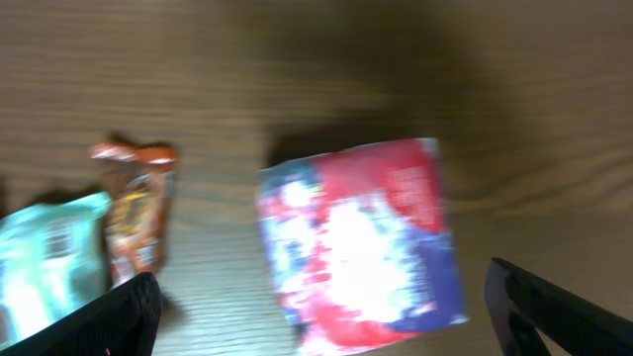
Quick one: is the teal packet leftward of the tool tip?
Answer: Yes
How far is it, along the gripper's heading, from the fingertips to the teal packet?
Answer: About 8 cm
